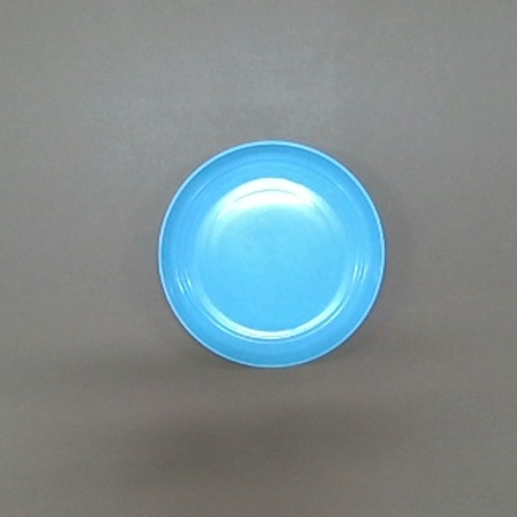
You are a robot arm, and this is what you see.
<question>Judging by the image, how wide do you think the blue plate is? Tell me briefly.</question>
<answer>It's about 196mm across.</answer>
